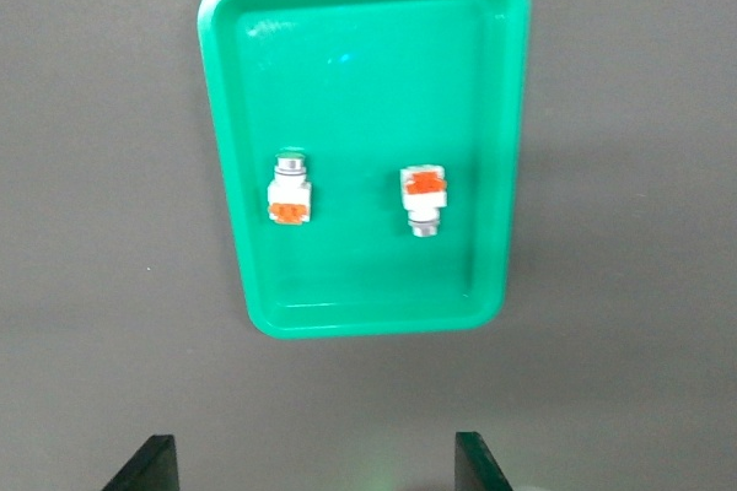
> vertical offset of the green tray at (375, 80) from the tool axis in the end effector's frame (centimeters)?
up by 22.1
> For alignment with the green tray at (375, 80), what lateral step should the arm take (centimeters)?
right by 3.4
